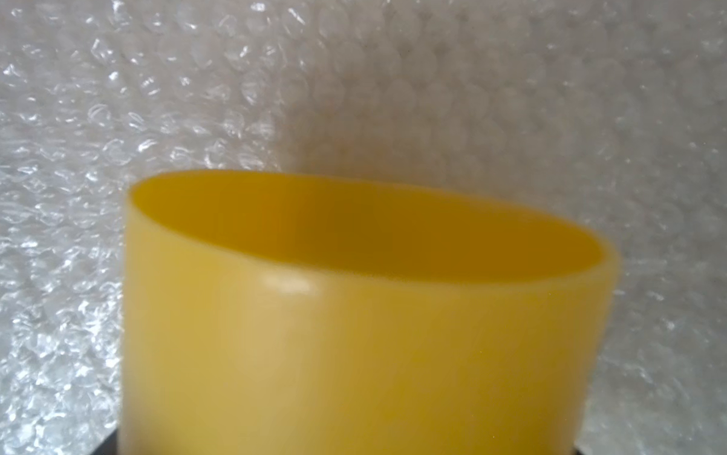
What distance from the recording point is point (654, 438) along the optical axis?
0.452ft

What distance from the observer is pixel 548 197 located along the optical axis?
4.95 inches

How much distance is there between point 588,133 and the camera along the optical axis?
0.12 m

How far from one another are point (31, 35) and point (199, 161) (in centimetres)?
6.3

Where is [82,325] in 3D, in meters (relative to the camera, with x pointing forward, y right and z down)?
(0.126, -0.090, 0.029)

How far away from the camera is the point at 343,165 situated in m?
0.12

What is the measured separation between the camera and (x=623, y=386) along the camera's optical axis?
135mm

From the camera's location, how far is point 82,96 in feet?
0.38

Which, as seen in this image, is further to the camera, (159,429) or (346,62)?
(346,62)

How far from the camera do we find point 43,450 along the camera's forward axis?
13.2 centimetres

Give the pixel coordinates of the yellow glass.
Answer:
[357,360]

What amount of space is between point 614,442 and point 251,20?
0.16 m

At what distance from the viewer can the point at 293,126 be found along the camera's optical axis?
12.0 centimetres

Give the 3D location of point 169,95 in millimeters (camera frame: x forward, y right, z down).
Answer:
(117, -60, -38)

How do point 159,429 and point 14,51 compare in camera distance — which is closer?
point 159,429

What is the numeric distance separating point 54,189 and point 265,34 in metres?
0.08

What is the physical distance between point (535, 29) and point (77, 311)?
162 millimetres
